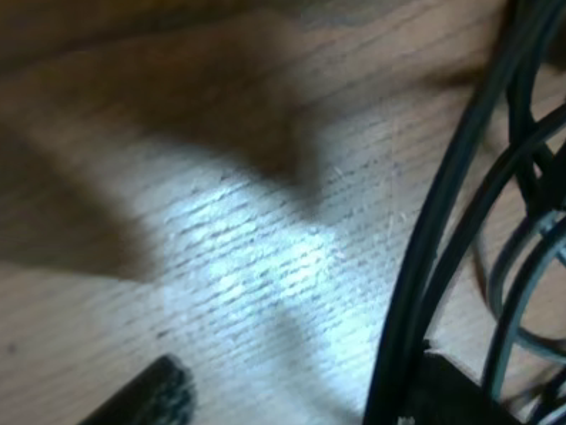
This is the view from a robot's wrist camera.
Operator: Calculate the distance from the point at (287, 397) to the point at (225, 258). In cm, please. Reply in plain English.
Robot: It's about 5.5 cm.
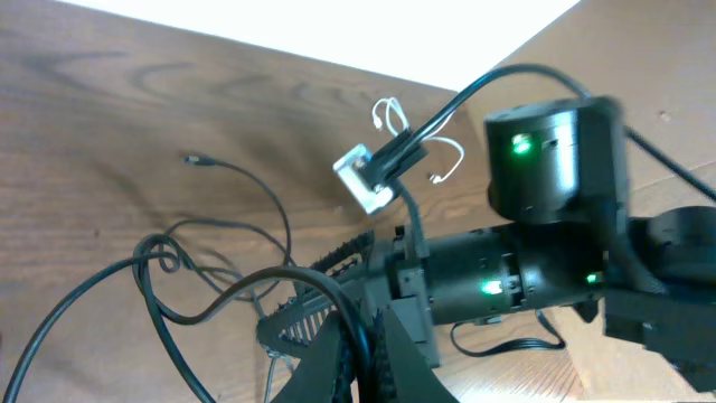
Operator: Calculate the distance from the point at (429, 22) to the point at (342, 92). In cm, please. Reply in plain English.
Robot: It's about 21.3 cm.
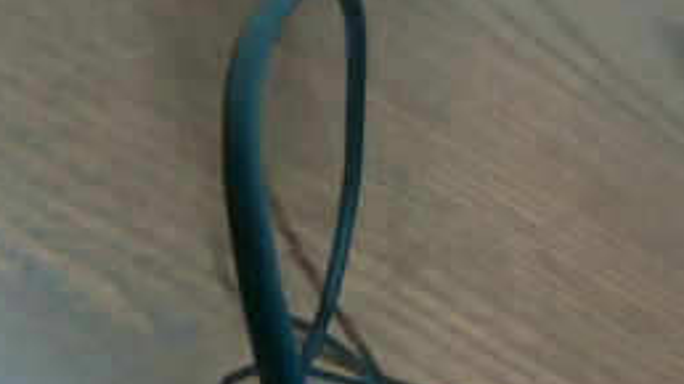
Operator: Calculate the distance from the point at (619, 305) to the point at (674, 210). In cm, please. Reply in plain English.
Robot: It's about 6.3 cm.
